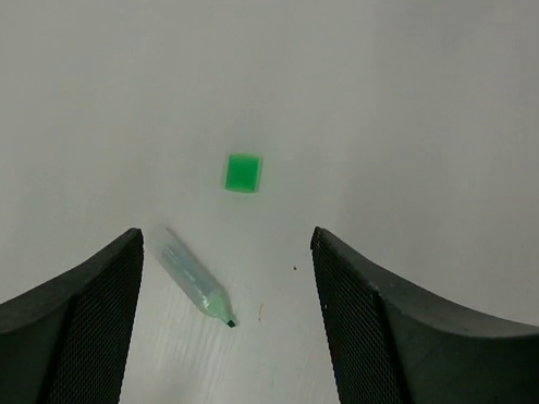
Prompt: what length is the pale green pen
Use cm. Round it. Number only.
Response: 11

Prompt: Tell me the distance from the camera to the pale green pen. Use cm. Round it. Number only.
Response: 36

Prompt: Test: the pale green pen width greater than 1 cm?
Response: yes

